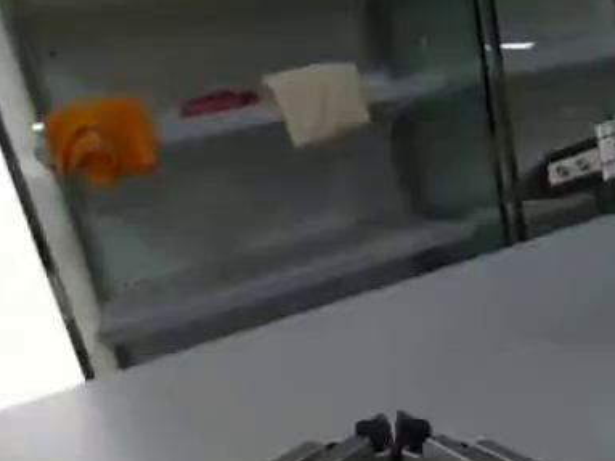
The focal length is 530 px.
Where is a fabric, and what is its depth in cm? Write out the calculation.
Position in the image: (317, 90)
Opposite edges: (309, 66), (327, 138)
Size in pixels = √((327 - 309)² + (138 - 66)²) = 74 px
True size ≈ 15.4 cm
Distance = focal length × true size / size in pixels = 530 × 15.4 / 74 = 110.3 cm
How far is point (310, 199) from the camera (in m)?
1.538
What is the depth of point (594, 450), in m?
0.277
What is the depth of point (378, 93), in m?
1.203
